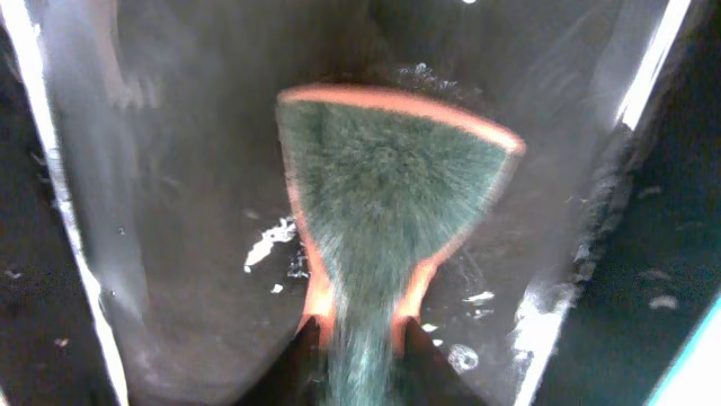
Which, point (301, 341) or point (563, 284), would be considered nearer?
point (301, 341)

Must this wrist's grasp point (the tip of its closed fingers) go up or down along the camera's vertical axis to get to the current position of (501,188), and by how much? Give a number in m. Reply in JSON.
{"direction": "up", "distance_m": 0.038}

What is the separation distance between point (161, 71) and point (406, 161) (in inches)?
3.00

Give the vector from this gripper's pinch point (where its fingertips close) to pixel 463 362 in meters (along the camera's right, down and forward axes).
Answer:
(0.040, 0.027, 0.045)

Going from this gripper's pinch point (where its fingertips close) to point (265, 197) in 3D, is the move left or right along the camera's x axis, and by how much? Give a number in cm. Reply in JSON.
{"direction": "left", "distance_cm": 3.1}

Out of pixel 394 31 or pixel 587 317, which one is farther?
pixel 587 317

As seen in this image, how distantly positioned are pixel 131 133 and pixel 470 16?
107 mm

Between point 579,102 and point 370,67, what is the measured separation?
5.7 cm

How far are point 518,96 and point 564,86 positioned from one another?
0.039ft

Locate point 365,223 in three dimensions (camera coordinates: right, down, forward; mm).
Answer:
(1, 5, 97)

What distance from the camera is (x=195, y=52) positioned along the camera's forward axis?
10.3 cm

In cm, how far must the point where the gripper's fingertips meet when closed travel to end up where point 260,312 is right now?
6.1

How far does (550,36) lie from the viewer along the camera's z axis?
0.300 ft

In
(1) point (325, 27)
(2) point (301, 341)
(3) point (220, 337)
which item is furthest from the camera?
(3) point (220, 337)

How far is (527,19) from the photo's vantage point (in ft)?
0.297

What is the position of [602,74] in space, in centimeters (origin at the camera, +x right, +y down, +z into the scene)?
(6.2, -3.3, 9.4)

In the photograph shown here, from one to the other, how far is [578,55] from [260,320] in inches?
5.38

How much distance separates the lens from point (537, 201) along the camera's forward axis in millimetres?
110

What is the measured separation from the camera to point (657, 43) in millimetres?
90

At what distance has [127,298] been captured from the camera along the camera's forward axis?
0.145 metres

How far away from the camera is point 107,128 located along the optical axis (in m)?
0.116

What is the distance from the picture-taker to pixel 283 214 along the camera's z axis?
4.79 inches

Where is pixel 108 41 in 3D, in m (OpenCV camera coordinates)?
(-0.073, -0.047, 0.104)

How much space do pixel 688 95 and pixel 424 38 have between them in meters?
0.066

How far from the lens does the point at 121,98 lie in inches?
4.37

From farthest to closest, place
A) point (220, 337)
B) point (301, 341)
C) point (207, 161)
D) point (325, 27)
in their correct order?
point (220, 337) > point (207, 161) > point (325, 27) > point (301, 341)

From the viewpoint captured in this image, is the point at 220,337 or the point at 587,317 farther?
the point at 220,337
